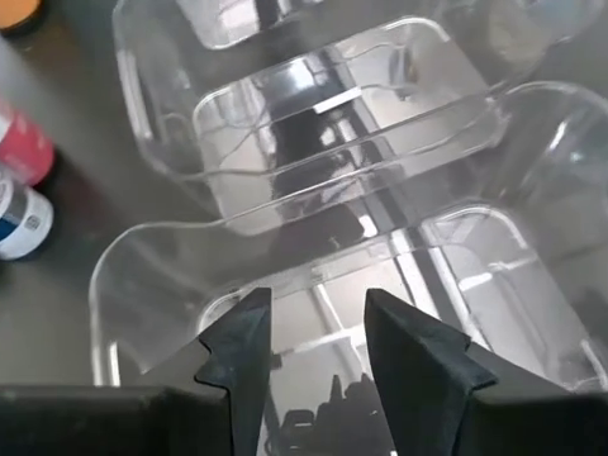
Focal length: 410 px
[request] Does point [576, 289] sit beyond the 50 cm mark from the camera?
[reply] nope
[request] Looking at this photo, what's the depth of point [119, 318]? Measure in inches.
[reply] about 7.7 in
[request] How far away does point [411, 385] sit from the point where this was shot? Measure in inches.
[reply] about 3.1 in
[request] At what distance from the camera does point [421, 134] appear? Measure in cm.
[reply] about 31.7 cm
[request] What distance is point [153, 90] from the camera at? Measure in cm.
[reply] about 26.0 cm
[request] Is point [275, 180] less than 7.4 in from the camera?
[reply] nope
